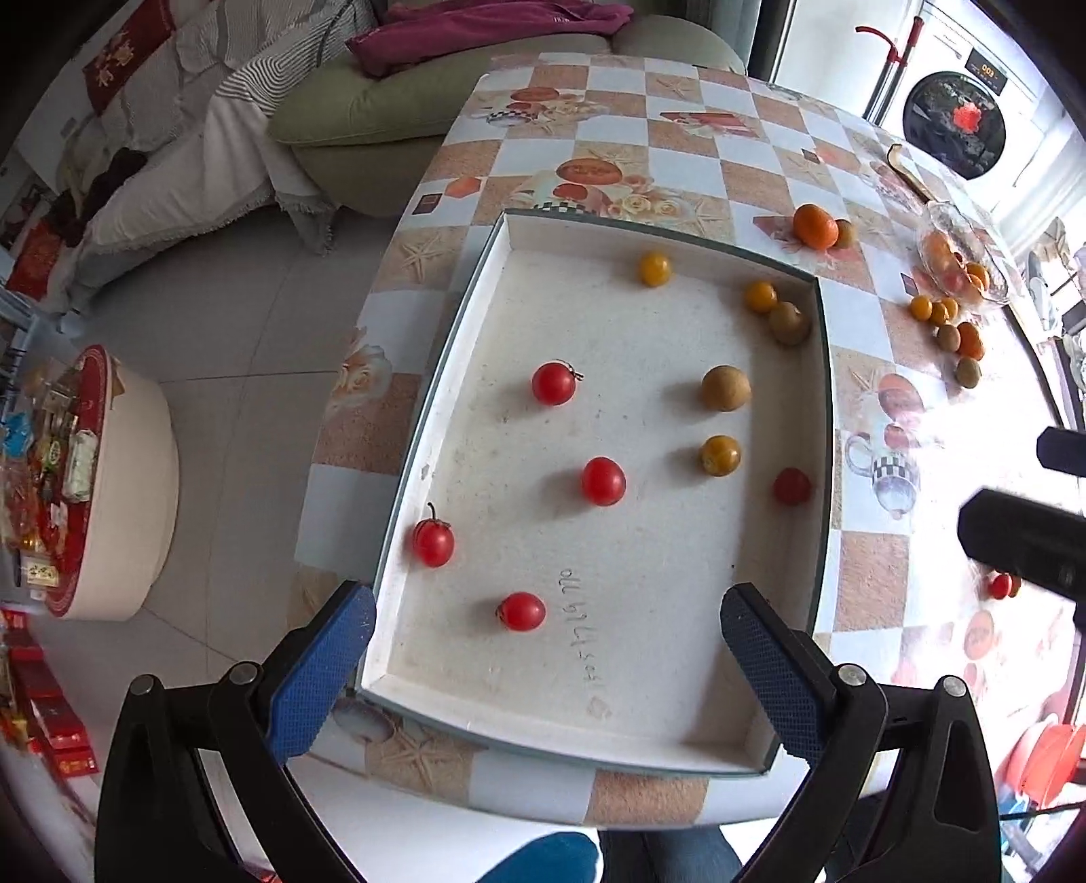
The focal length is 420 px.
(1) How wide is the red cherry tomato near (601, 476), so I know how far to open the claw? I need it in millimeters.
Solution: 21 mm
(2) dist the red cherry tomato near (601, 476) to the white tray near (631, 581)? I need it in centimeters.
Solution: 5.6 cm
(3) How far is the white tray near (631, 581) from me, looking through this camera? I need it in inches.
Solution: 8.0 in
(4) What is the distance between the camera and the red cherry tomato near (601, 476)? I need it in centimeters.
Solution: 19.9 cm
